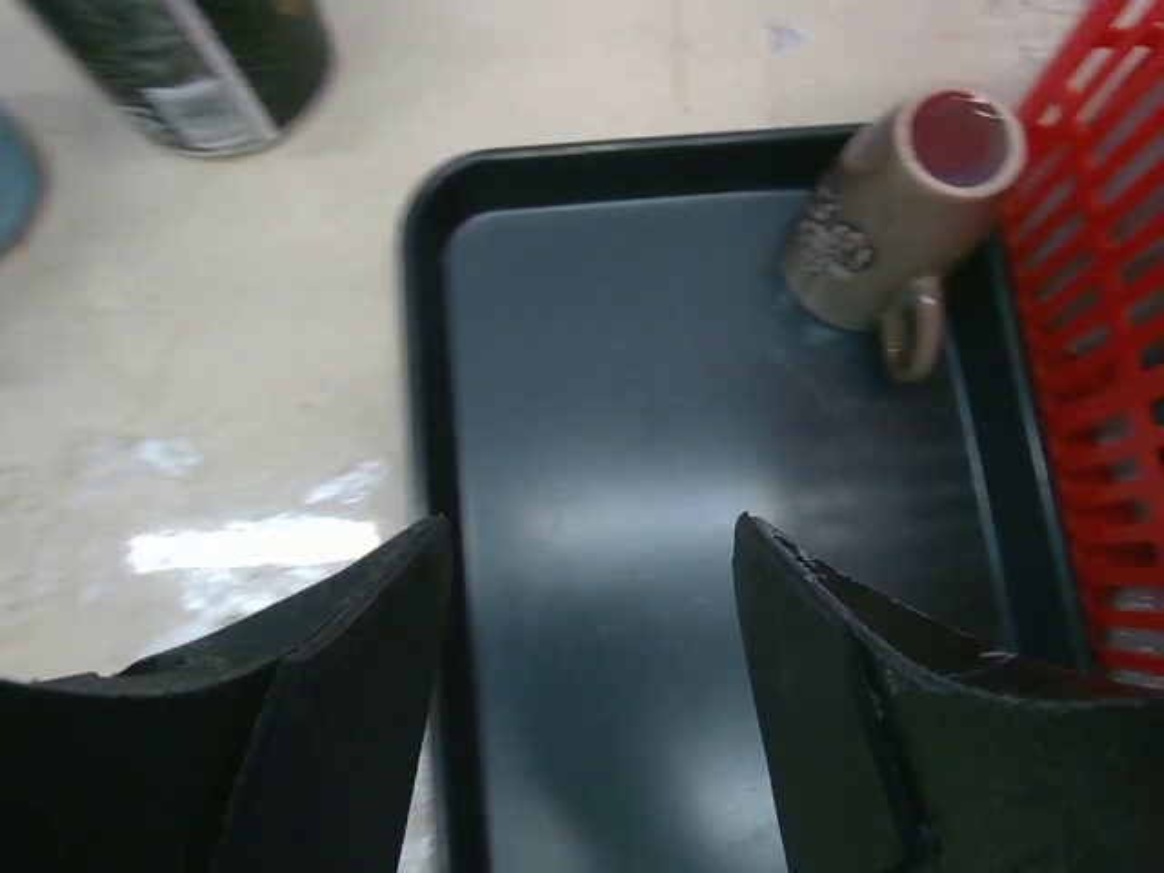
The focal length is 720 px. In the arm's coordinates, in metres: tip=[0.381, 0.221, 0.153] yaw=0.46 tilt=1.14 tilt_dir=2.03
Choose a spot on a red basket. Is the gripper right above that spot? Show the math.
Red basket: at (1084, 210)
Spot straight below the gripper: (592, 583)
Error right in the picture ≈ 0.174 m
Error up in the picture ≈ 0.123 m
Picture right, in the arm's axes = (cos(yaw), sin(yaw)) = (cos(0.46), sin(0.46)) = (0.896, 0.444)
Picture up, in the arm's axes = (-sin(yaw), cos(yaw)) = (-0.444, 0.896)
Move = error right * picture right + error up * picture up = 0.174 * (0.896, 0.444) + 0.123 * (-0.444, 0.896) = (0.101, 0.187) m
Goal = tip + move = (0.381, 0.221) + (0.101, 0.187) = (0.482, 0.408) m
Distance to move = sqrt(0.101^2 + 0.187^2) = 0.213 m
Lined up (within 0.02 m)? 0.213 >= 0.02, so no
